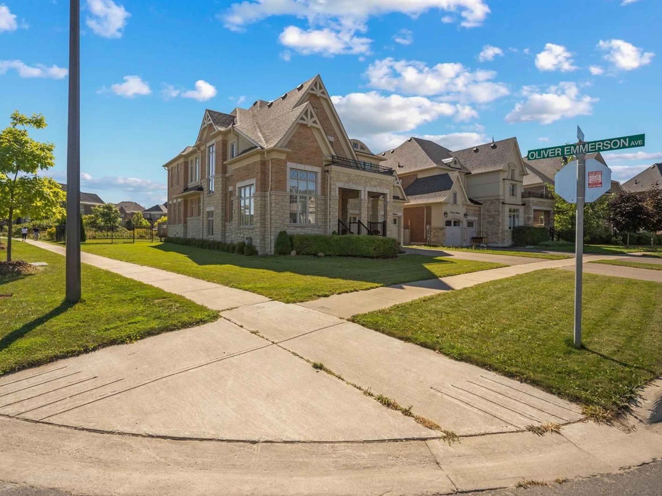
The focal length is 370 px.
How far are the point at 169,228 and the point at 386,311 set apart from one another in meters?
31.5

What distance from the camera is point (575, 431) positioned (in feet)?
11.9

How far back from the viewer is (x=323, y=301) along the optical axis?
8270mm

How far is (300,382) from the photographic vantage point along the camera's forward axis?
426 cm

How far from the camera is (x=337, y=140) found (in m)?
25.0

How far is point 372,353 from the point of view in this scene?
207 inches

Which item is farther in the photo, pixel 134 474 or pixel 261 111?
pixel 261 111

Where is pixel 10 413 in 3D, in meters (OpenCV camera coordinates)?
(-3.09, 1.59, 3.29)

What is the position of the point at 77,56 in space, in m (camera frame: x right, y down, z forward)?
(-5.30, -4.01, 7.10)

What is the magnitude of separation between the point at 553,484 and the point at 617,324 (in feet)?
18.3

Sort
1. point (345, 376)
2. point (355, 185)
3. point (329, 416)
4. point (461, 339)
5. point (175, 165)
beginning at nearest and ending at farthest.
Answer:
point (329, 416) → point (345, 376) → point (461, 339) → point (355, 185) → point (175, 165)

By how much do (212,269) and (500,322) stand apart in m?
9.55

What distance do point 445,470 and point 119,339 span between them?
465 centimetres

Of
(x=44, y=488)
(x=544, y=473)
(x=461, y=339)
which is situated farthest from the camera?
(x=461, y=339)

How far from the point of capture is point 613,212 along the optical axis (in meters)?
35.1

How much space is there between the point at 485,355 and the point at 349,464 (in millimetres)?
2996

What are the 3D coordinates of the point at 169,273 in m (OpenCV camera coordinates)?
(-5.49, 0.86, 11.92)

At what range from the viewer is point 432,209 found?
33664 millimetres

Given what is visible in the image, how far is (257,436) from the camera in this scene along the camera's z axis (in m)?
3.21

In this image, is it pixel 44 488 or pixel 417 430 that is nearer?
pixel 44 488

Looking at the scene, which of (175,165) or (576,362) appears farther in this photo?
(175,165)

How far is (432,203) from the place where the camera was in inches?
1293

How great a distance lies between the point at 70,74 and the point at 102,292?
4856 millimetres
